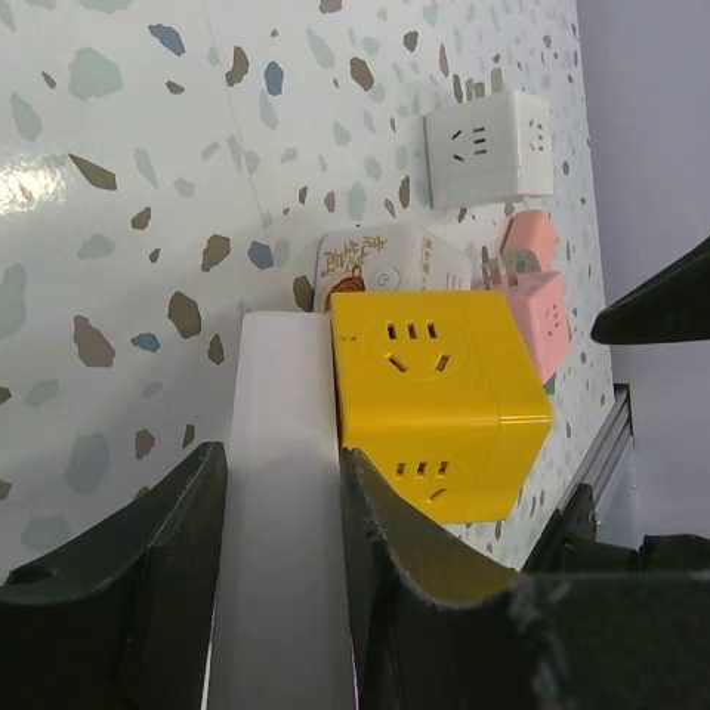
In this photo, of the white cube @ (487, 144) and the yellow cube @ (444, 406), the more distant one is the white cube.
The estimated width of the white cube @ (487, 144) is 0.076 meters.
